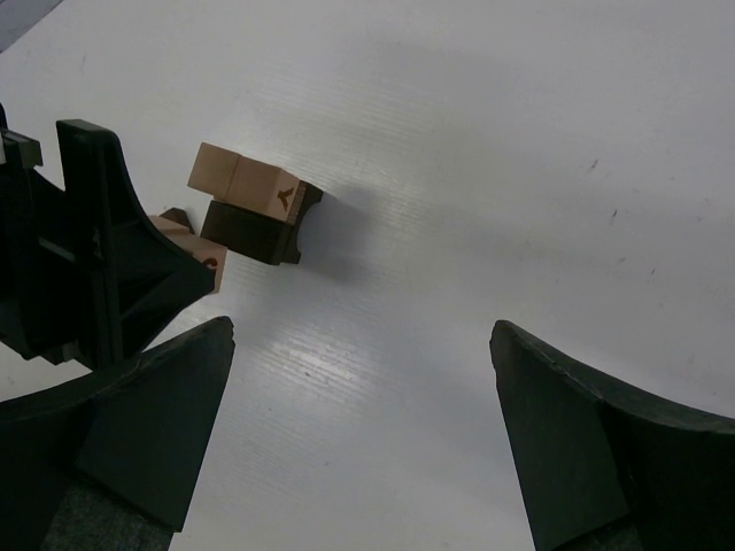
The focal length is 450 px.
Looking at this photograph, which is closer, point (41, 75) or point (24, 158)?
point (24, 158)

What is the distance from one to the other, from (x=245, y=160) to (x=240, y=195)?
0.072ft

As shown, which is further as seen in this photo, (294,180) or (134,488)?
(294,180)

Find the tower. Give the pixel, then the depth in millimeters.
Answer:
(255, 206), 274 millimeters

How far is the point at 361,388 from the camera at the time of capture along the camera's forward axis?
33.2 centimetres

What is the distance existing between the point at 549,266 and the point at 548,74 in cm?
13.2

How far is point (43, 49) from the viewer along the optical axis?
1.351 ft

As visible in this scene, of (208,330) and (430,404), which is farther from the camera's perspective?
(430,404)

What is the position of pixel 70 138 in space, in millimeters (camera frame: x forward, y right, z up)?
(154, -106, 47)

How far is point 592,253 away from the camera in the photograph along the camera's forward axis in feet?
0.97

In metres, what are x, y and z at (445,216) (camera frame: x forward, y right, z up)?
(0.320, 0.048, 0.040)

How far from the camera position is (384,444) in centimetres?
32.6

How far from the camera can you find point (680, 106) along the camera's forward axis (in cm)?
28.7

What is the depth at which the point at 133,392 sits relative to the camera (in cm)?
9.0

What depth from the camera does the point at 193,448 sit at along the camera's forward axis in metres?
0.12

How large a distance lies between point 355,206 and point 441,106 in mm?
95

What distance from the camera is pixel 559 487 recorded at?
92 millimetres

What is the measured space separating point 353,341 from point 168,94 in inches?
10.24
